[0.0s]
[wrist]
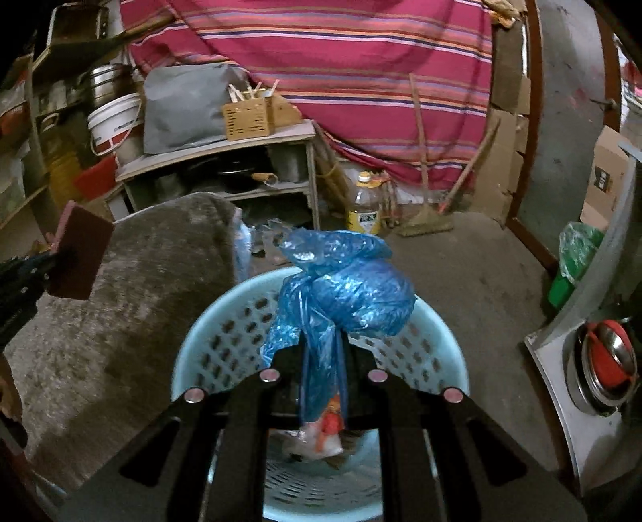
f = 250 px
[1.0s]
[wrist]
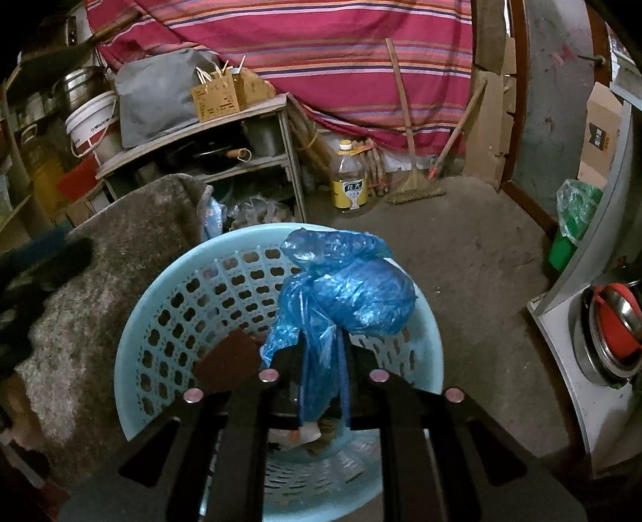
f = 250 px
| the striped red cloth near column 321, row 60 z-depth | 804mm |
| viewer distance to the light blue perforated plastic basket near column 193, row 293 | 234mm |
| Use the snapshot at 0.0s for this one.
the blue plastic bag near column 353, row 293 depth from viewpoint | 103mm |
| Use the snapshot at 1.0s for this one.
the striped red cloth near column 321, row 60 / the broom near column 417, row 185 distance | 759mm |
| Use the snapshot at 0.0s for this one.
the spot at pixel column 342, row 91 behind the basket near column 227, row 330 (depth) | 666mm |
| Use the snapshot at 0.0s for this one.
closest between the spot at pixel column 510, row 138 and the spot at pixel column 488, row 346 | the spot at pixel column 488, row 346 |
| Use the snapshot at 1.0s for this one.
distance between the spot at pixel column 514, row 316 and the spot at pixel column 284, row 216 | 982mm |
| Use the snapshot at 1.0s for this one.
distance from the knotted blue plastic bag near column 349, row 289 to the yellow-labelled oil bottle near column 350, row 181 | 945mm |
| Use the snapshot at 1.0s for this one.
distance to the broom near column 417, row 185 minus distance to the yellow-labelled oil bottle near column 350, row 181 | 155mm |
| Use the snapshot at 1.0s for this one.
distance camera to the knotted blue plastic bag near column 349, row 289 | 107mm |
